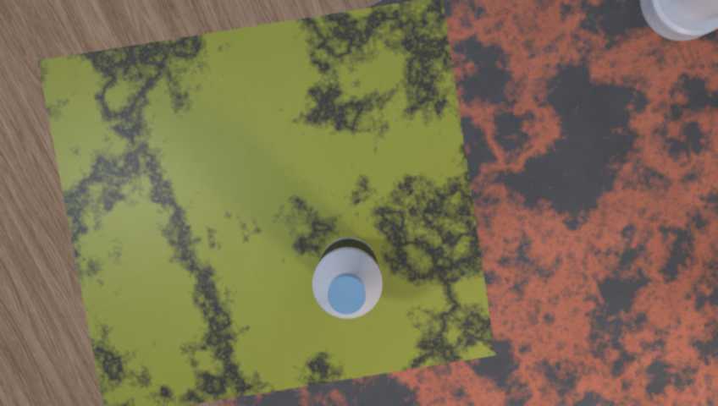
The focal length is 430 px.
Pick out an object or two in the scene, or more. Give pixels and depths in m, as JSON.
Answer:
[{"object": "bottle", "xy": [347, 278], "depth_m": 0.336}]

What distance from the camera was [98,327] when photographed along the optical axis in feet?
1.518

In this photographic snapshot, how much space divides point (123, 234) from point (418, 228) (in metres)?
0.314

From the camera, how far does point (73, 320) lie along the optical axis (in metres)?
1.333

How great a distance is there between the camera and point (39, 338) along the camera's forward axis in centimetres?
133.4

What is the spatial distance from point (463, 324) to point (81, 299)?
4.286 ft

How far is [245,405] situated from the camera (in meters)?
0.468

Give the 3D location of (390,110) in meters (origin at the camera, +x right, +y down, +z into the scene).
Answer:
(0.034, -0.098, 0.456)

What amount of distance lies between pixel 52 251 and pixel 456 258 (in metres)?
1.356

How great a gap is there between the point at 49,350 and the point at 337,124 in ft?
4.566

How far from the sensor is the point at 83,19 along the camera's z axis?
1294 millimetres

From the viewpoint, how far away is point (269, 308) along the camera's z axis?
1.521 ft

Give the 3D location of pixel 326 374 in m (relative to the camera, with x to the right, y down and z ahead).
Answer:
(-0.035, 0.185, 0.467)

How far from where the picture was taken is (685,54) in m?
0.457

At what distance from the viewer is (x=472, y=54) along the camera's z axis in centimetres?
45.5
